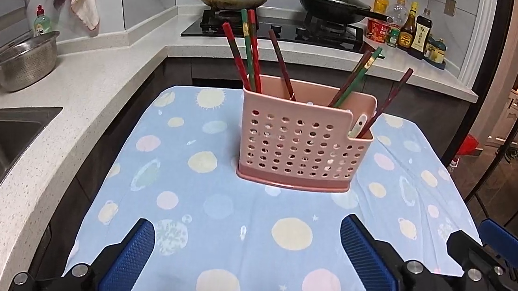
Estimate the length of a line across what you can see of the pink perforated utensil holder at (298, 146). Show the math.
Actual span ≈ 15.8 cm
Edge pixels: (296, 189), (313, 83)
Span in pixels = √((313 - 296)² + (189 - 83)²) = 107 px
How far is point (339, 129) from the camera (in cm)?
28.7
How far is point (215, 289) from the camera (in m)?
0.24
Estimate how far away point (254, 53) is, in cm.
30.9
